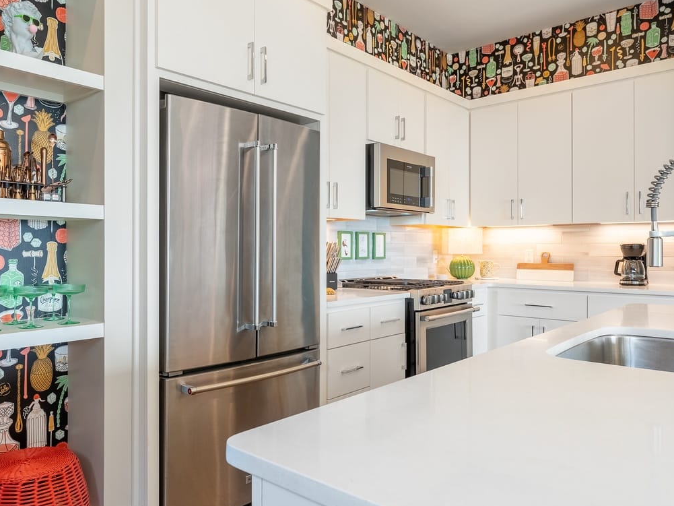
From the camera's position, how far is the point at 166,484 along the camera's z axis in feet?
6.96

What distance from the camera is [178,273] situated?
214cm

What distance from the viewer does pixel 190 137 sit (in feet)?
7.20

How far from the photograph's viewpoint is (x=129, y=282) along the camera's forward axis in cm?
208

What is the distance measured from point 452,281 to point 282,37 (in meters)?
2.18

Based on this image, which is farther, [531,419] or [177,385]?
[177,385]

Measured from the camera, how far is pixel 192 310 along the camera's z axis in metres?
2.20

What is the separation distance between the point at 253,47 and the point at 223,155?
54 cm

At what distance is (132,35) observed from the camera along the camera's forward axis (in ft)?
6.91

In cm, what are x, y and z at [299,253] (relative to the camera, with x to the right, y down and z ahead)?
(-18, 0, 265)

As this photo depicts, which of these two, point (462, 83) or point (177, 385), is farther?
point (462, 83)

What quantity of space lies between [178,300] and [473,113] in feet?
11.4

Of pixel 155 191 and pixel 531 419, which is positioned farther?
pixel 155 191

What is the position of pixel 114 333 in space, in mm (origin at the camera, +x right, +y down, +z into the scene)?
(-814, 292, 2029)

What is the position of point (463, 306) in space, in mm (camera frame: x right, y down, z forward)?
(839, 357, 3967)

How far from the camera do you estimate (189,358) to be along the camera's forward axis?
2.19 meters

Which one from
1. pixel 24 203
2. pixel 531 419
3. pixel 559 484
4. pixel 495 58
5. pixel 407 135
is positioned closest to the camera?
pixel 559 484

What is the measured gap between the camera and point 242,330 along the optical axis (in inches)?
93.8

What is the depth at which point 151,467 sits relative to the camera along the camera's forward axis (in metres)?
2.09

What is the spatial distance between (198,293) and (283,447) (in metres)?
1.49

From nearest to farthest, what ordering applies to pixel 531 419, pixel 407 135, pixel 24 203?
pixel 531 419 → pixel 24 203 → pixel 407 135

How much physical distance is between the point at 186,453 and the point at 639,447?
5.76ft

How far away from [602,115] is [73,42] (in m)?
3.55
